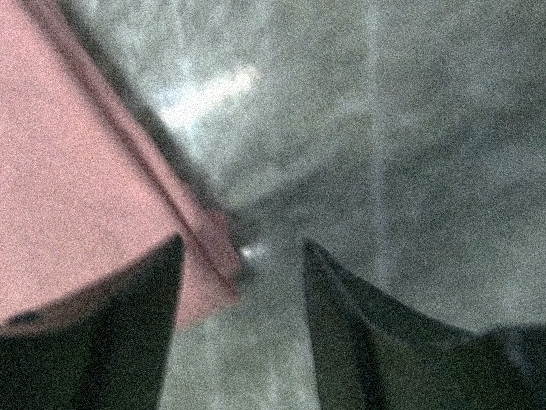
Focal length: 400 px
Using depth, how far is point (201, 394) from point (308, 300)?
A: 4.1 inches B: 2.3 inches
A
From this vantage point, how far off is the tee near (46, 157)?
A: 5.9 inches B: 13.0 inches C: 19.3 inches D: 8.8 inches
A
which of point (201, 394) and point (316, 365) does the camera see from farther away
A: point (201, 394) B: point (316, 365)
A
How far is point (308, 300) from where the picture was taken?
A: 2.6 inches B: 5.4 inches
B
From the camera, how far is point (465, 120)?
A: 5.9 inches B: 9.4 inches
A
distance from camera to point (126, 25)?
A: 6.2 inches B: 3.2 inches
A
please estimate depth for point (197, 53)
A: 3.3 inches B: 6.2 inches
B
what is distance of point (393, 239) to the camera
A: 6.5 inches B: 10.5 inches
A
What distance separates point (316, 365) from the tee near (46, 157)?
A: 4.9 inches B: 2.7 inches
A
